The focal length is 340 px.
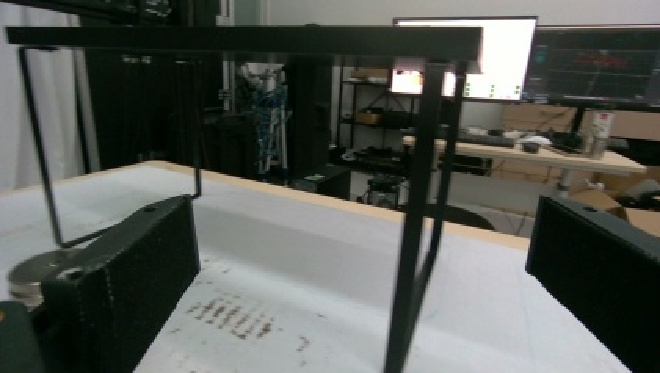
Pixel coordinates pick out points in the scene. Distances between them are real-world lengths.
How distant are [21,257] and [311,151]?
228.4cm

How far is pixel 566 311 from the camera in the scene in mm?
307

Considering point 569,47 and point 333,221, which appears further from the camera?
point 569,47

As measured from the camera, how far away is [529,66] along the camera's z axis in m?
1.44

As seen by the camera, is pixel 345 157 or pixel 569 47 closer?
pixel 569 47

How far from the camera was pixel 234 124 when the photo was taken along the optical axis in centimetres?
210.4

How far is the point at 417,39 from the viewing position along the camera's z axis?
16.7cm

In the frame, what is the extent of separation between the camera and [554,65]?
55.55 inches

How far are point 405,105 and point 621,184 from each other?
1.76m

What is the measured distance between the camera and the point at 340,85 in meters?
3.16

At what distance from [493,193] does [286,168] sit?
60.32 inches

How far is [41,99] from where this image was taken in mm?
1470

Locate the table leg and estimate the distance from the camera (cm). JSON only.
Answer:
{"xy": [409, 226], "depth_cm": 19.1}

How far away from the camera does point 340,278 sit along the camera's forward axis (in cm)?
33.9

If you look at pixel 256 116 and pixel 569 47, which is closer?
pixel 569 47

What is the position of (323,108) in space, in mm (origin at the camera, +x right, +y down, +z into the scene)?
(-48, -595, 2612)

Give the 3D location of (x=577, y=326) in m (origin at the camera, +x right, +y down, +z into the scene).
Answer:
(0.211, 0.120, 0.288)

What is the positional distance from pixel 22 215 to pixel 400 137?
3.11 metres
